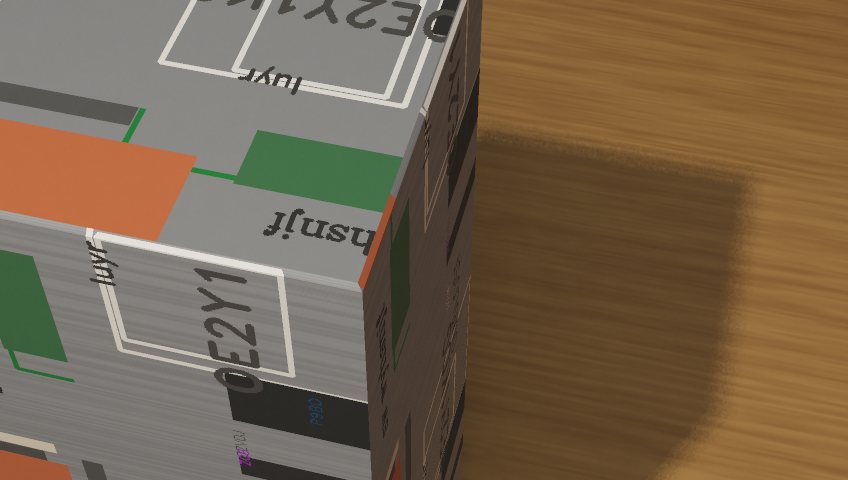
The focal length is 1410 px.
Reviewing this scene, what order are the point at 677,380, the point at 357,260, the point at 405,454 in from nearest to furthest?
the point at 357,260
the point at 405,454
the point at 677,380

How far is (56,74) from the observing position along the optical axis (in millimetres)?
202

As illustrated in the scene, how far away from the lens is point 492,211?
430mm

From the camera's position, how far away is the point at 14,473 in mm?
243

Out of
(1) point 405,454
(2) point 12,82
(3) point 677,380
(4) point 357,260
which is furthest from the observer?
(3) point 677,380

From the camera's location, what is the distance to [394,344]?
21.0 centimetres

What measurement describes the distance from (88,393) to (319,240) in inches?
2.18

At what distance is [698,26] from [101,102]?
12.69 inches

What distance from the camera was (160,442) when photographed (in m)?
0.22

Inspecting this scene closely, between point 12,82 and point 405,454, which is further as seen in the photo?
point 405,454

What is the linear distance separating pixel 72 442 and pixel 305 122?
2.83 inches

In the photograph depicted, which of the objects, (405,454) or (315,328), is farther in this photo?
(405,454)

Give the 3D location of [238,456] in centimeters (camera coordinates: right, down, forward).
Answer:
(-2.9, 3.4, 21.9)

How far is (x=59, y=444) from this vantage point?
231 mm

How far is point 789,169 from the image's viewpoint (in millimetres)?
441

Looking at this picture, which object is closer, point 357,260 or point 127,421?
point 357,260

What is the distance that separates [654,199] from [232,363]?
0.26m

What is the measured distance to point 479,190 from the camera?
1.427ft

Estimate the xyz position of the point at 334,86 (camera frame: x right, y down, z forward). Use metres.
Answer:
(-0.013, -0.022, 0.201)

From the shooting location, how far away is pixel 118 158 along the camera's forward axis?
192 mm

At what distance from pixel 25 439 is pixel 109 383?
30 millimetres

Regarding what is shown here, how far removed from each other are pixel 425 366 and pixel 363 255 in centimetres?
7.0

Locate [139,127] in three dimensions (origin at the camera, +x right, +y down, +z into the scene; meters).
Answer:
(-0.039, -0.016, 0.195)
